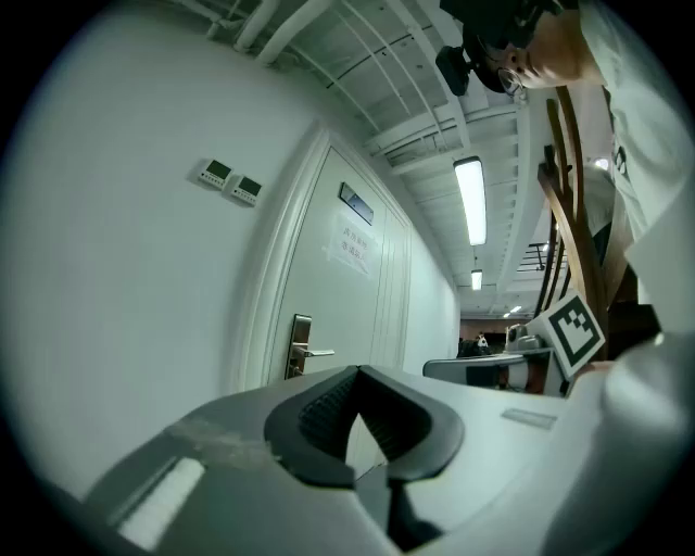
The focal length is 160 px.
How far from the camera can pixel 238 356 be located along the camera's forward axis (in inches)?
15.54

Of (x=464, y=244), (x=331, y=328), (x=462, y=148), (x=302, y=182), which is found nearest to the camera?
(x=302, y=182)

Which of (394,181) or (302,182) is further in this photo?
(394,181)

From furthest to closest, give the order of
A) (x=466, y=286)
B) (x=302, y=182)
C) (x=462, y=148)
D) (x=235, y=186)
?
(x=466, y=286) → (x=462, y=148) → (x=302, y=182) → (x=235, y=186)

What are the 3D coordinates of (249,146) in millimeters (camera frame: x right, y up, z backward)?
(-347, 463, -420)

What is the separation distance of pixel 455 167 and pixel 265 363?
1533mm

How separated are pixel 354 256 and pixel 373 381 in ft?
2.51

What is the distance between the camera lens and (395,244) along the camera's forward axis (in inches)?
45.95

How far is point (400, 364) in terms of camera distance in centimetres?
111.9

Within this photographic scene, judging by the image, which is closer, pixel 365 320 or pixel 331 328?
pixel 331 328

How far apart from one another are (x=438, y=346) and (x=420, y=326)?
0.88 metres

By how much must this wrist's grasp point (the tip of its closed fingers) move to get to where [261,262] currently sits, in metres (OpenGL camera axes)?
(-0.277, 0.106, -0.352)

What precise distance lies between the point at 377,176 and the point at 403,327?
110.4cm

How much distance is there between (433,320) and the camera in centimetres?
181.4

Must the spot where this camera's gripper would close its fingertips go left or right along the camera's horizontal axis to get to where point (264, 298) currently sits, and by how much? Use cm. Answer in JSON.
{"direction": "left", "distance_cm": 27.5}

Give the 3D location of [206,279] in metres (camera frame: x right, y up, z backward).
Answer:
(-0.382, 0.000, -0.357)

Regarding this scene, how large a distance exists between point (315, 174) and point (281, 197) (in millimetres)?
240

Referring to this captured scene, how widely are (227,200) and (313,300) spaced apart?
454mm

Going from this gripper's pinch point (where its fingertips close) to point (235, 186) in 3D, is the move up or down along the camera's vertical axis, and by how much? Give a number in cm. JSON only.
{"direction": "up", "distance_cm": 34.0}

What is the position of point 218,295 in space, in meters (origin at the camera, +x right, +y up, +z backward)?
(-0.360, -0.045, -0.380)

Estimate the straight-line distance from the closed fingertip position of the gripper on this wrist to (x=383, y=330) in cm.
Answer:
94.5

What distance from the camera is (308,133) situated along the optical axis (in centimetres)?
60.3

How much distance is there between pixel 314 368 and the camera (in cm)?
61.8

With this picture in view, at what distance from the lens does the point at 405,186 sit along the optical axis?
1427mm

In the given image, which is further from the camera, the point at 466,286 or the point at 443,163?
the point at 466,286

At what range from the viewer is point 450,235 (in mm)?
1936

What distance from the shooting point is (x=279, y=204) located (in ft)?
1.68
